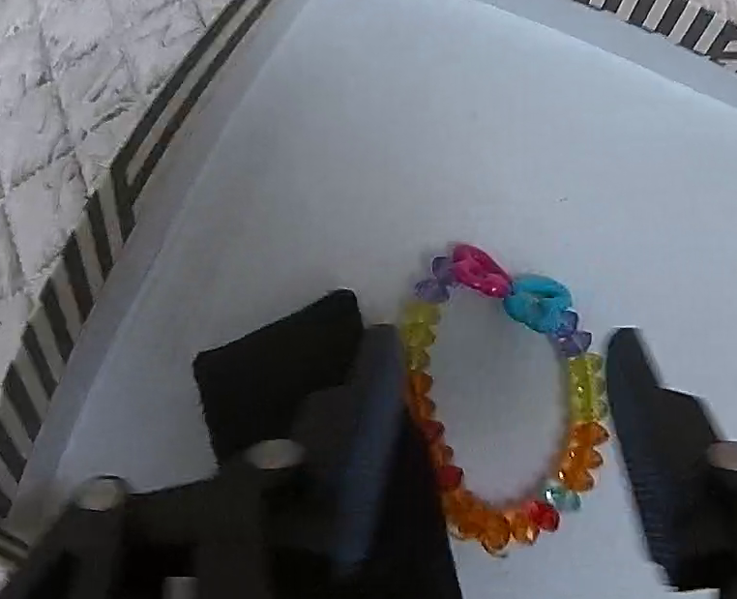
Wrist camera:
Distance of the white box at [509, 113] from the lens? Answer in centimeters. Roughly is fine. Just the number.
18

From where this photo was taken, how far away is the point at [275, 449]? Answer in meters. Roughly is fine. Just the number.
0.09

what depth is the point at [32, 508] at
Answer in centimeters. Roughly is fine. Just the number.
14

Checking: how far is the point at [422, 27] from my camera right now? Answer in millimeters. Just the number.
191

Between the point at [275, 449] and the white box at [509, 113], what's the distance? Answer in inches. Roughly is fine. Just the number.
5

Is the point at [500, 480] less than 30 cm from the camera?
yes

